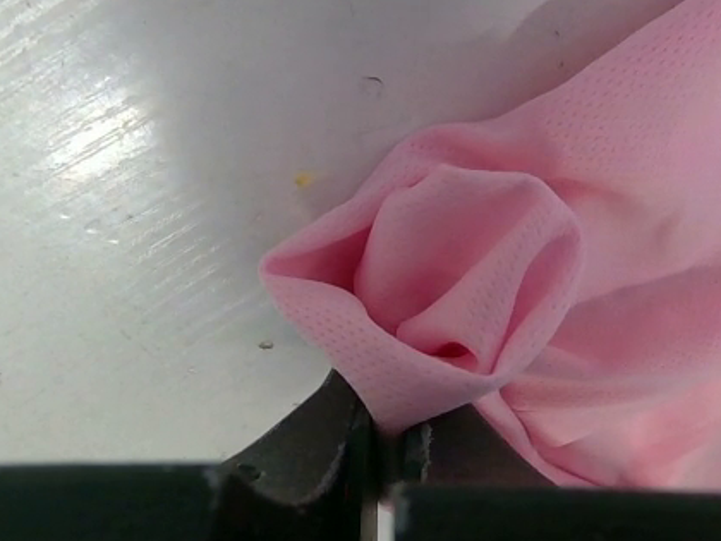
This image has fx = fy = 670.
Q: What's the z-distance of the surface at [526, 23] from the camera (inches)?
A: About 4.2 in from the camera.
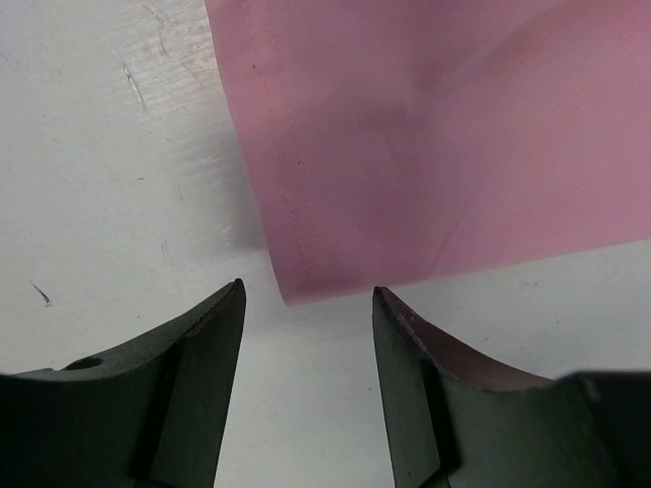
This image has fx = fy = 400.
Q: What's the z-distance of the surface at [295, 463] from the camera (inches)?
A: About 9.3 in from the camera.
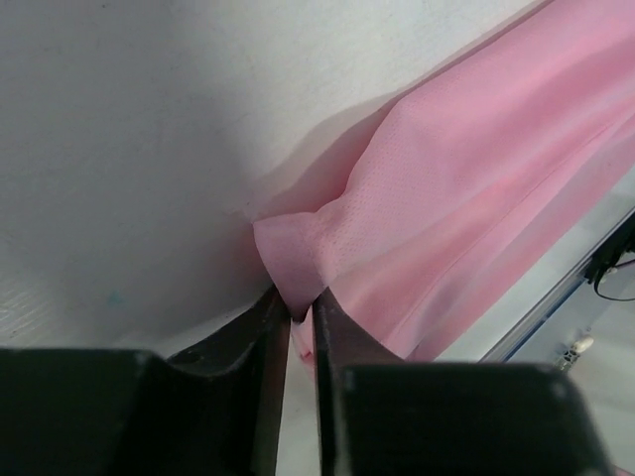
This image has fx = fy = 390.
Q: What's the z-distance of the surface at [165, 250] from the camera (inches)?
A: About 4.4 in from the camera.
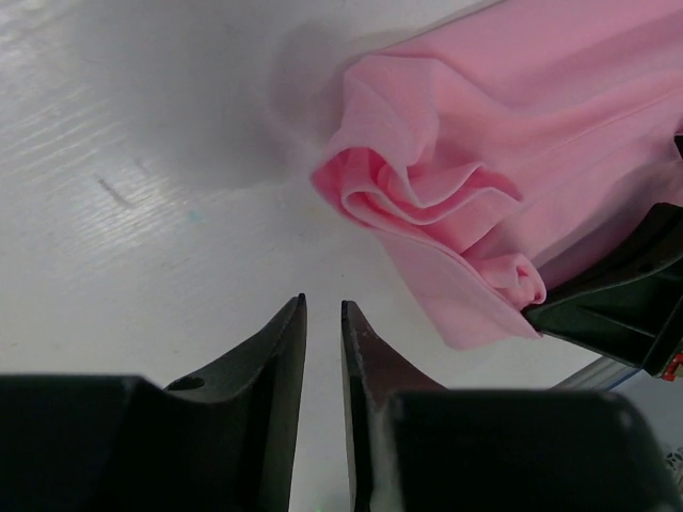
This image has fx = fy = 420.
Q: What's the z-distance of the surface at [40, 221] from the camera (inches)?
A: About 6.4 in from the camera.
